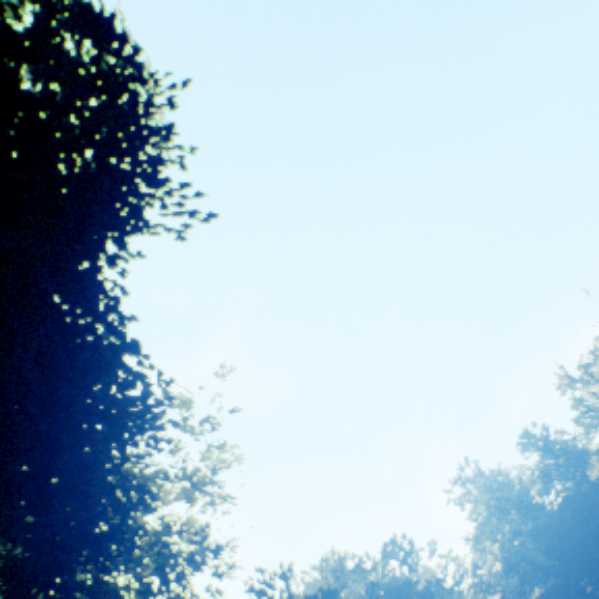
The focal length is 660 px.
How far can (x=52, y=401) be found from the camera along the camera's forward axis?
54.8 ft

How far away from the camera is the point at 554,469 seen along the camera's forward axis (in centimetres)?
7310

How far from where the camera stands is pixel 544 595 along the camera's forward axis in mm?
64502

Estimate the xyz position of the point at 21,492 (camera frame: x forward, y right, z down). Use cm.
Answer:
(1620, -625, 455)

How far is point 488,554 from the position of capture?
66.1m

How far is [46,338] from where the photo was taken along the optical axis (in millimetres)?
13343

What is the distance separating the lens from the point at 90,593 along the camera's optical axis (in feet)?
99.0

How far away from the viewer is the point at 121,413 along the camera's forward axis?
20.3 m

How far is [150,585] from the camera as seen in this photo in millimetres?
33614

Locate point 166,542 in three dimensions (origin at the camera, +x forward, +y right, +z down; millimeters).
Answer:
(39865, -7765, 14569)

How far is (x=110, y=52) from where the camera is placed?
55.2ft
